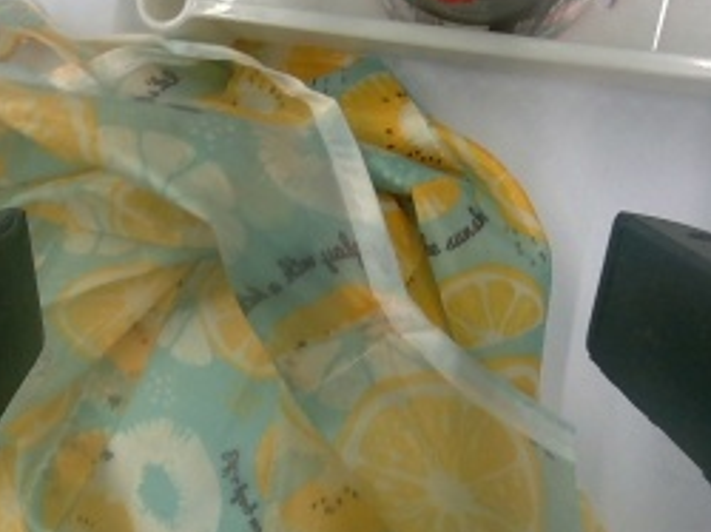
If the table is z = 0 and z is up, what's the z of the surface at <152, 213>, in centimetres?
3.8
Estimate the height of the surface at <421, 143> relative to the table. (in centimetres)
2.5
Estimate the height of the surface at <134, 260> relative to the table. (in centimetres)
3.2
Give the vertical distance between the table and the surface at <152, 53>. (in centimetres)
3.3
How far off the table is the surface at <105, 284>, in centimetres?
3.3
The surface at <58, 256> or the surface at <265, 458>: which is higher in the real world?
surface at <58, 256>
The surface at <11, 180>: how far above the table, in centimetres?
3.5
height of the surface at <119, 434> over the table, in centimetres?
0.0
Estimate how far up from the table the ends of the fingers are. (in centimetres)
8.0
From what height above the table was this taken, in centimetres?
19.1
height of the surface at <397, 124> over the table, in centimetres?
2.5
